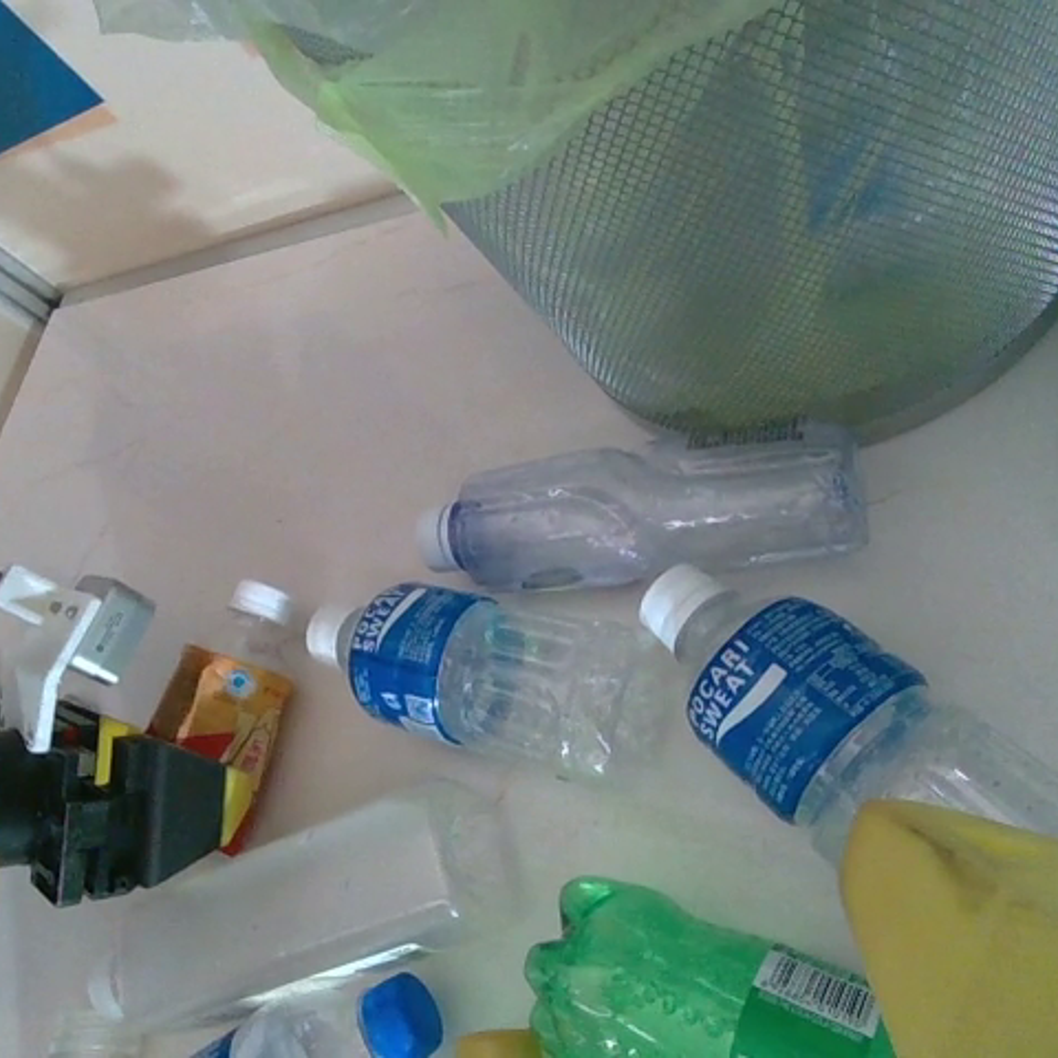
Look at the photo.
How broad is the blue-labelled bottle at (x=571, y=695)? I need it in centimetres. I'd say 5.7 centimetres.
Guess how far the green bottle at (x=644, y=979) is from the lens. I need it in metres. I'd say 0.258 metres.
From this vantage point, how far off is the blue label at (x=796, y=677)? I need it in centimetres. Maybe 26.4 centimetres.
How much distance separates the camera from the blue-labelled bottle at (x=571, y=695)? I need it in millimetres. About 304 millimetres from the camera.
